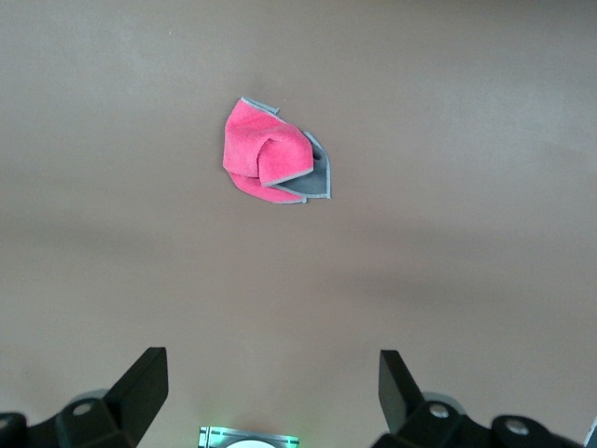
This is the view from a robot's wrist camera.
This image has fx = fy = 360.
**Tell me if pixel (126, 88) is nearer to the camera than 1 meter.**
Yes

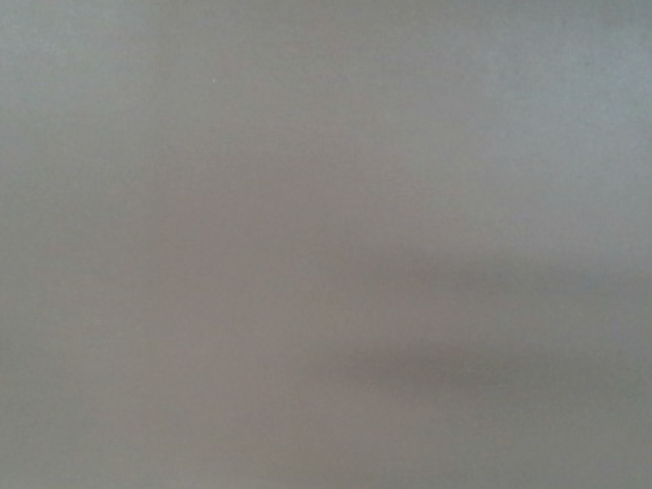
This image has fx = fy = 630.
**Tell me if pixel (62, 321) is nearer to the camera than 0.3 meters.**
No

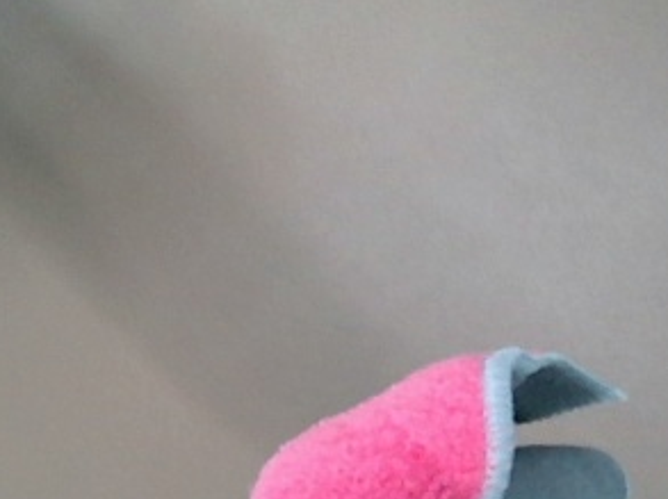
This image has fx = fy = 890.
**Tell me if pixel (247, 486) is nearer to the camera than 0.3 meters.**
No

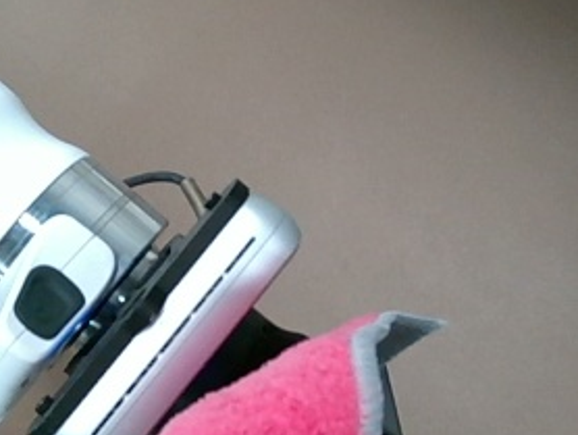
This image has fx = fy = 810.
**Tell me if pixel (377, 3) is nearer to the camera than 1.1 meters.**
Yes

